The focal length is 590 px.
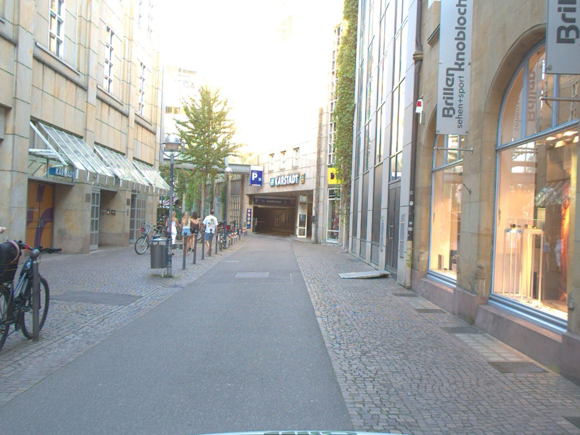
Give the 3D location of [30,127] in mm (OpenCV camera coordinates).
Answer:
(-7117, -2353, 15952)

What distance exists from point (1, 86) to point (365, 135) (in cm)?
1281

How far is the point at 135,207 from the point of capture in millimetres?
28652

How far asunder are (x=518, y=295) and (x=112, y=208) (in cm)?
2047

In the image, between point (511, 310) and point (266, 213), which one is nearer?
point (511, 310)

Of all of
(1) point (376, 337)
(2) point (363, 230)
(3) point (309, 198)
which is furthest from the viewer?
(3) point (309, 198)

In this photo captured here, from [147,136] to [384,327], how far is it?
22.9m

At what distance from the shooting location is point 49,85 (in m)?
17.0

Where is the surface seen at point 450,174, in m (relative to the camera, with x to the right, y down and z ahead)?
(3.45, -0.88, 12.63)

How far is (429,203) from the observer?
496 inches

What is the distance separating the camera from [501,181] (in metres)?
8.64

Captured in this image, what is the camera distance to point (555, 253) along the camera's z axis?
7513 millimetres

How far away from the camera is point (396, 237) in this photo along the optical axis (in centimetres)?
1516

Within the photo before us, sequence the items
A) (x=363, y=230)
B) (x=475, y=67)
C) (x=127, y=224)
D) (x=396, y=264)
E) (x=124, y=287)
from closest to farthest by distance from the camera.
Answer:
(x=475, y=67) → (x=124, y=287) → (x=396, y=264) → (x=363, y=230) → (x=127, y=224)

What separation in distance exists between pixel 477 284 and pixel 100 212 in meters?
19.8

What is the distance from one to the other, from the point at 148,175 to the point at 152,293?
1571 centimetres

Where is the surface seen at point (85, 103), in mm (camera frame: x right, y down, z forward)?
(-7067, -3759, 20108)

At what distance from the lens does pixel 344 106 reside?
26.9 meters

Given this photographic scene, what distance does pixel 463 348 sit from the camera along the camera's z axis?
6983 mm

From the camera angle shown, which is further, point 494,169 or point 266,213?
point 266,213

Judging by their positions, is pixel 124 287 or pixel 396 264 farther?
pixel 396 264

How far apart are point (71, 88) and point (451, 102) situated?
45.0ft

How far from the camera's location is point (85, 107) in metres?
20.1
